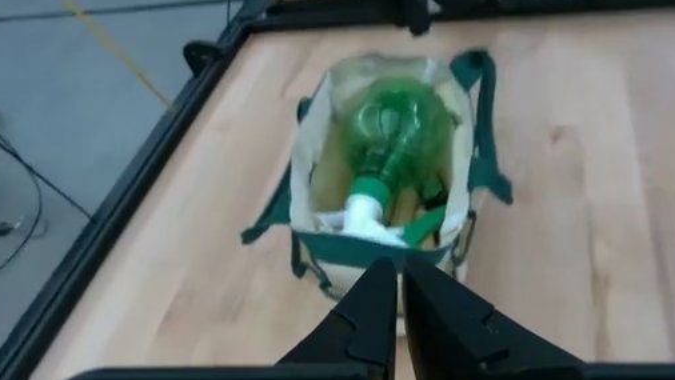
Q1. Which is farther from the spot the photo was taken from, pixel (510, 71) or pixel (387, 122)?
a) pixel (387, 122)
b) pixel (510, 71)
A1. b) pixel (510, 71)

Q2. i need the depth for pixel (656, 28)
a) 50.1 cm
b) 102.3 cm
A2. a) 50.1 cm

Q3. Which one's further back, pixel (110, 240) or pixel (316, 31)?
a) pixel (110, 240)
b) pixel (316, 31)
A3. b) pixel (316, 31)

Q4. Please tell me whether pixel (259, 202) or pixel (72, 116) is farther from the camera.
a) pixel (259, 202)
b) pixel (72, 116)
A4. b) pixel (72, 116)

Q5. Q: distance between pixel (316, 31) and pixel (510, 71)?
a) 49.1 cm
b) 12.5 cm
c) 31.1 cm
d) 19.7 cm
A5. c) 31.1 cm

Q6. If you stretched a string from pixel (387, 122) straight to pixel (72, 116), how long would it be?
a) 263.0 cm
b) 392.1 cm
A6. a) 263.0 cm

